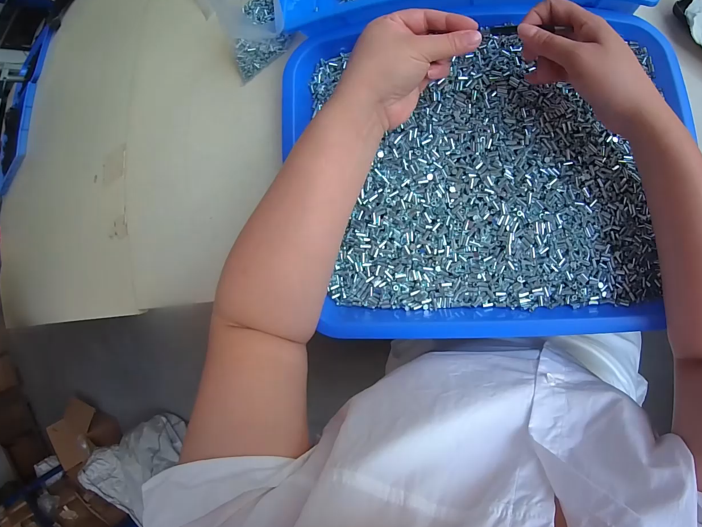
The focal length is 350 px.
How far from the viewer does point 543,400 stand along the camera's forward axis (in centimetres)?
20.8

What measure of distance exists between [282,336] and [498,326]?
183 mm

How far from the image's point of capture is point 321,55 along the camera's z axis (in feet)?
1.03

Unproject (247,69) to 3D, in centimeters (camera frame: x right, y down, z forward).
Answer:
(-12.7, -22.7, 35.5)

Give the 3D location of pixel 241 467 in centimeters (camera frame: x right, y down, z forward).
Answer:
(-6.3, 10.7, 16.0)

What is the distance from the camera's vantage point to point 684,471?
0.339ft

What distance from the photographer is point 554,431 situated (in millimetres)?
188

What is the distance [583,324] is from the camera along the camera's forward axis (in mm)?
252

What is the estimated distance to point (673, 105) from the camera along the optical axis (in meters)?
0.19

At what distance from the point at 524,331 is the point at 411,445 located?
0.16 meters

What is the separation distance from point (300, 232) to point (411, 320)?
13.2 centimetres

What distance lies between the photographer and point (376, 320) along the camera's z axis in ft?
1.05

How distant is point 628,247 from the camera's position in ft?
0.76

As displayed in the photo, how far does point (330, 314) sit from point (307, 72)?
0.24 metres

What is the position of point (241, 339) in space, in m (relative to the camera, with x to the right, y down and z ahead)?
(-0.086, 0.056, 0.257)

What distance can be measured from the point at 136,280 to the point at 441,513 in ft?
1.64

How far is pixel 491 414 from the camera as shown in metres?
0.20
